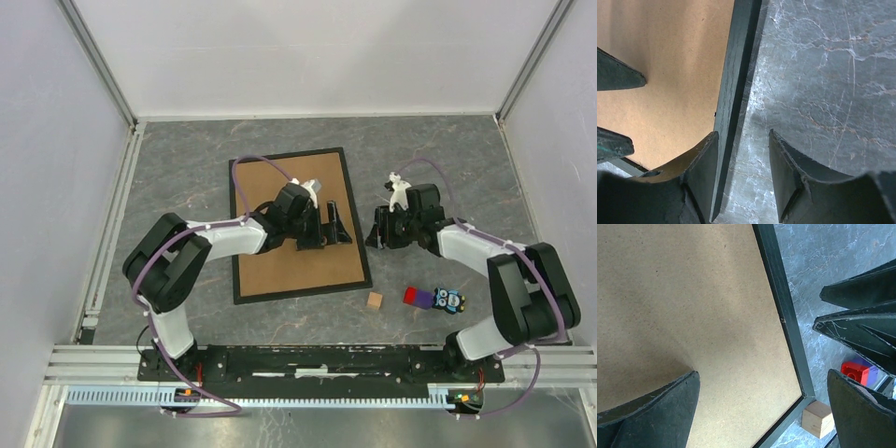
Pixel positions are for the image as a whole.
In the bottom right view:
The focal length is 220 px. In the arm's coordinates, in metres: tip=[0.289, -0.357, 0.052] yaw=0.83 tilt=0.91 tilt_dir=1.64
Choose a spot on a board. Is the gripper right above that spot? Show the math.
Board: pixel (646, 300)
Spot straight below the gripper: (729, 361)
Offset right in the picture ≈ -0.055 m
Offset up in the picture ≈ 0.050 m
Picture right, in the arm's axes = (cos(yaw), sin(yaw)) = (cos(0.83), sin(0.83)) = (0.675, 0.738)
Picture up, in the arm's axes = (-sin(yaw), cos(yaw)) = (-0.738, 0.675)
Move = offset right · picture right + offset up · picture up = -0.055 · (0.675, 0.738) + 0.050 · (-0.738, 0.675) = (-0.074, -0.007) m
Goal = tip + move = (0.289, -0.357) + (-0.074, -0.007) = (0.215, -0.364) m
Length of the move = √((-0.074)² + (-0.007)²) = 0.074 m
Lined up (within 0.02 m)? 0.074 ≥ 0.02, so no
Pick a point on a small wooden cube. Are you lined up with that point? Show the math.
Small wooden cube: pixel (818, 418)
Spot straight below the gripper: (729, 361)
Offset right in the picture ≈ 0.113 m
Offset up in the picture ≈ -0.097 m
Picture right, in the arm's axes = (cos(yaw), sin(yaw)) = (cos(0.83), sin(0.83)) = (0.675, 0.738)
Picture up, in the arm's axes = (-sin(yaw), cos(yaw)) = (-0.738, 0.675)
Move = offset right · picture right + offset up · picture up = 0.113 · (0.675, 0.738) + (-0.097) · (-0.738, 0.675) = (0.148, 0.018) m
Goal = tip + move = (0.289, -0.357) + (0.148, 0.018) = (0.437, -0.339) m
Length of the move = √(0.148² + 0.018²) = 0.149 m
Lined up (within 0.02 m)? 0.149 ≥ 0.02, so no
